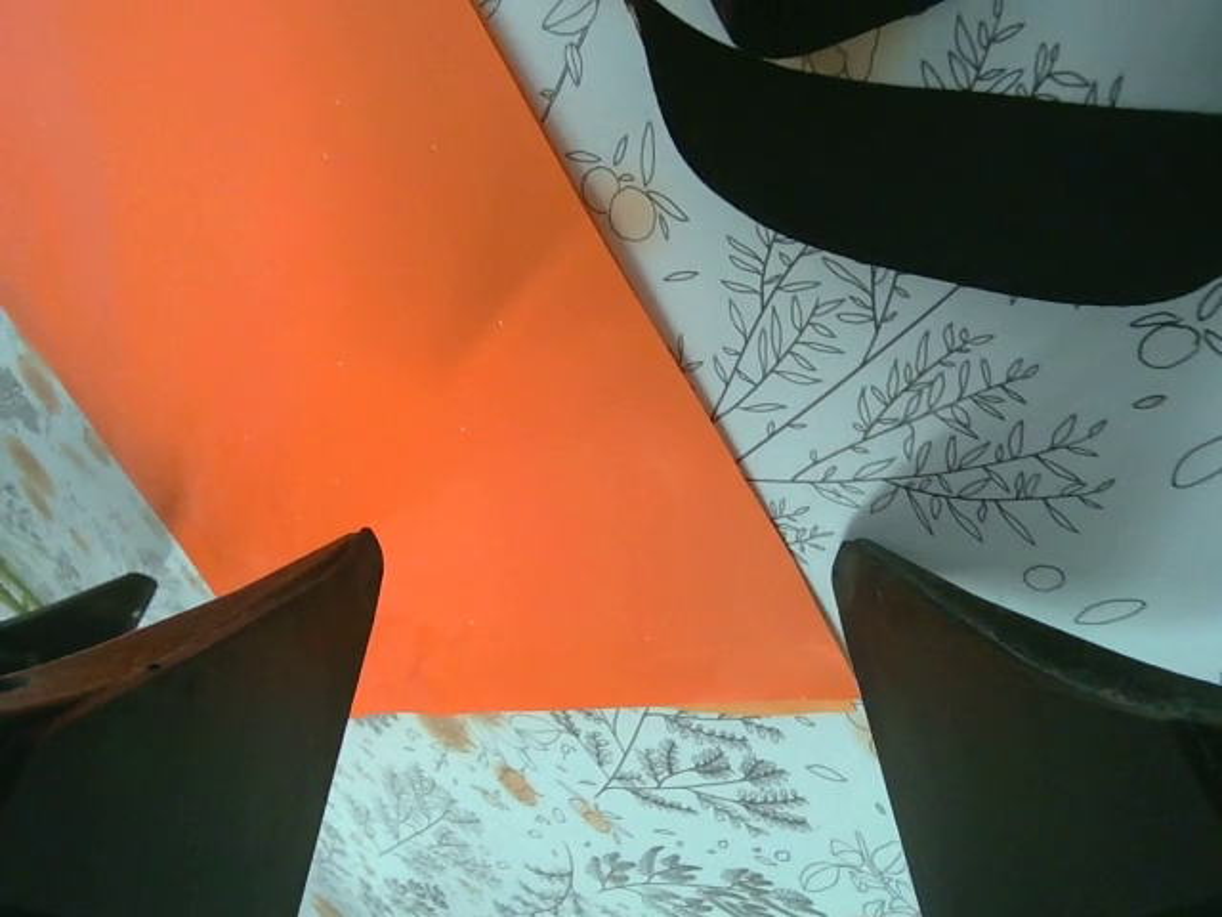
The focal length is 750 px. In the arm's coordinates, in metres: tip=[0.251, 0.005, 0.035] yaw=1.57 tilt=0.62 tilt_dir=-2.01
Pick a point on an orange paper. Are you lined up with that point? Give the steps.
Orange paper: pixel (302, 256)
Spot straight below the gripper: (667, 488)
Offset right in the picture ≈ -0.107 m
Offset up in the picture ≈ 0.032 m
Picture right, in the arm's axes = (cos(yaw), sin(yaw)) = (cos(1.57), sin(1.57)) = (0.001, 1.000)
Picture up, in the arm's axes = (-sin(yaw), cos(yaw)) = (-1.000, 0.001)
Move = offset right × picture right + offset up × picture up = -0.107 × (0.001, 1.000) + 0.032 × (-1.000, 0.001) = (-0.032, -0.107) m
Goal = tip + move = (0.251, 0.005) + (-0.032, -0.107) = (0.219, -0.102) m
Distance to move = √((-0.032)² + (-0.107)²) = 0.112 m
Lined up (within 0.02 m)? 0.112 ≥ 0.02, so no
